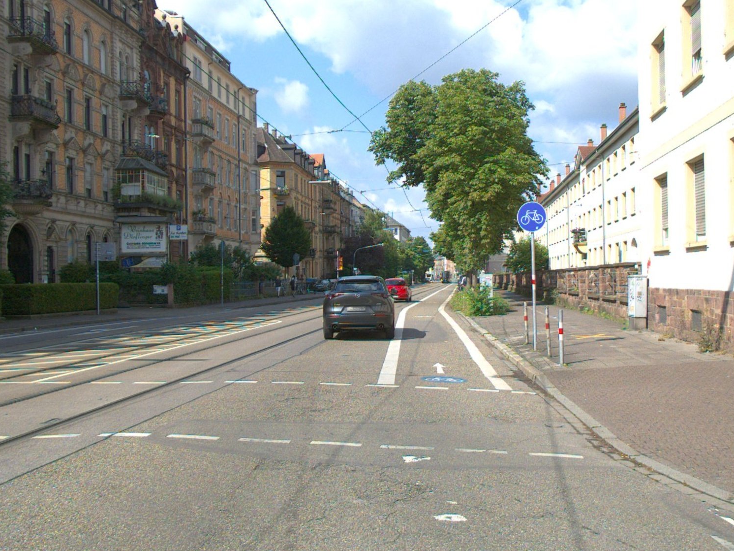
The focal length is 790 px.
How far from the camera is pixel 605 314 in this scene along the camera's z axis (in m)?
24.7

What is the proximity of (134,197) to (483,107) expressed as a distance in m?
23.5

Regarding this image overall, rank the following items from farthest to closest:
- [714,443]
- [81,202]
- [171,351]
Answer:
[81,202], [171,351], [714,443]

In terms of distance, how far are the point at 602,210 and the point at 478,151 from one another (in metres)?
25.6

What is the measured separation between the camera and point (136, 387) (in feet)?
37.4

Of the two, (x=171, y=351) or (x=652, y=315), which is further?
(x=652, y=315)

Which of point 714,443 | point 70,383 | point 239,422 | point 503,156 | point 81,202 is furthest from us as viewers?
point 81,202

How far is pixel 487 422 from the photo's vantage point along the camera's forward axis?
851cm

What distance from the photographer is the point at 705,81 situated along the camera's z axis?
14.5 meters

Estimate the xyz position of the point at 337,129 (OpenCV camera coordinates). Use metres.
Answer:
(-0.89, -4.25, 24.29)

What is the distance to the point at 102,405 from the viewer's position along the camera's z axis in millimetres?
9696

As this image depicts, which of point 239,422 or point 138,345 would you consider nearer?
point 239,422

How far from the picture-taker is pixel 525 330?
20259 millimetres

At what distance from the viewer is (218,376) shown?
12.4 metres

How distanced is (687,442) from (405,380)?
197 inches

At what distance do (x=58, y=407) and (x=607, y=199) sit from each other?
171 feet

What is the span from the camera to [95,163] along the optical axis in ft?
155

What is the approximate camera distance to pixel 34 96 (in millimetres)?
40820

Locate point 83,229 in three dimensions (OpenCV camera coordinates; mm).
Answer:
(-16190, -2509, 45968)

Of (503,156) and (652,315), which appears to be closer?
(652,315)

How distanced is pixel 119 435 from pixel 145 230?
3700cm

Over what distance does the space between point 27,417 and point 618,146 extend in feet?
161

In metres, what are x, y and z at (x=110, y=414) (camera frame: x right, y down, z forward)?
(-2.90, 1.50, 9.10)
